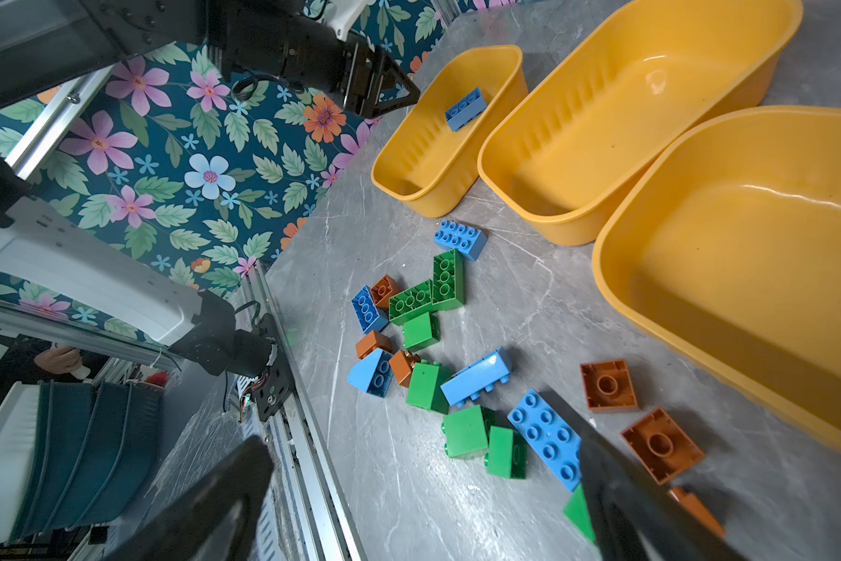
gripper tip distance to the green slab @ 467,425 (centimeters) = 19.2
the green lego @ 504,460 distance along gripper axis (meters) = 0.090
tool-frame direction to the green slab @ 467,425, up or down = down
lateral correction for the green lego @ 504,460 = right
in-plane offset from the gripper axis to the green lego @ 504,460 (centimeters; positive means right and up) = [6.7, -14.2]
